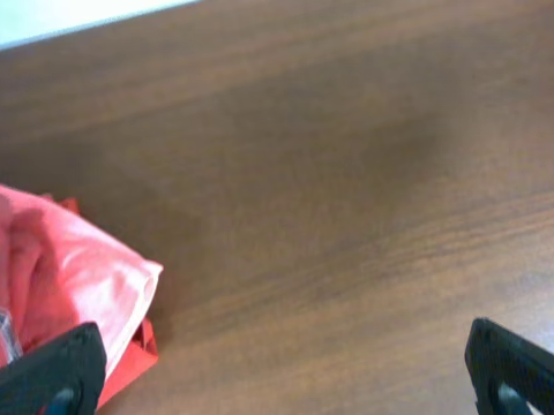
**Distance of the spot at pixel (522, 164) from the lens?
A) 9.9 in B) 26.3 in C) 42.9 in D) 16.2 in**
D)

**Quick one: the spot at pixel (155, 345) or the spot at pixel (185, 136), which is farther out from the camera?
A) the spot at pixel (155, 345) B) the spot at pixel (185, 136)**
B)

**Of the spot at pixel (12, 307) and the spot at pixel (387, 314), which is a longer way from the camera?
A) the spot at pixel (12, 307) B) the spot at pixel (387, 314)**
B)

